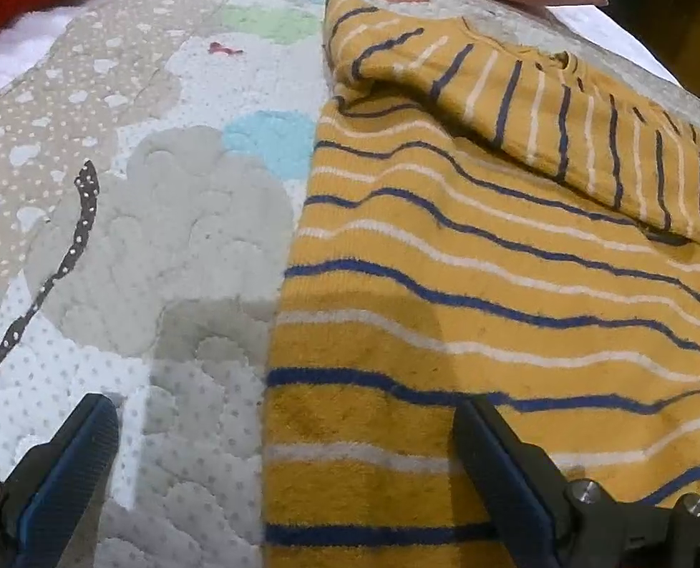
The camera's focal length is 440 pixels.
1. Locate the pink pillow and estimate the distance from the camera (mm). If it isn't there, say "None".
None
2. Find the depth of the striped sweater at pixel (492,339). If it isn't there, say "None".
147 mm
3. Point to the quilt, then give the depth in mm. If it isn't there, say "None".
(177,239), 152 mm
4. What distance is there between pixel (299,94) and pixel (635,103)?
362 mm
